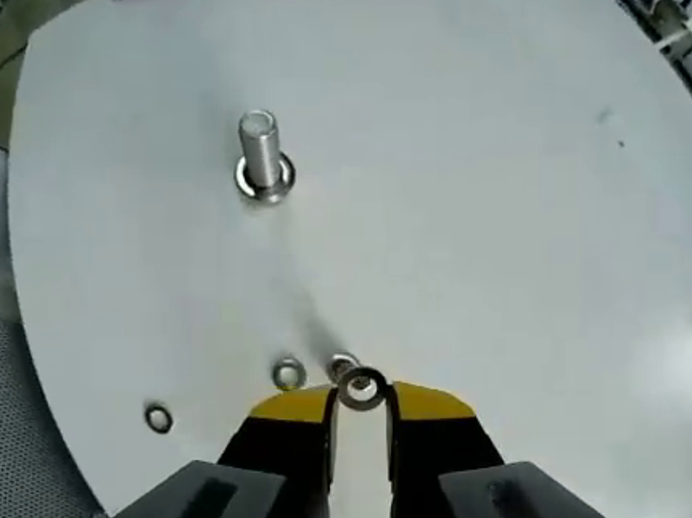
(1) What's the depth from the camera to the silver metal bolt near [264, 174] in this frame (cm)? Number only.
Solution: 17.6
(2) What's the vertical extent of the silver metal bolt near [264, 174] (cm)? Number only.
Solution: 6.5
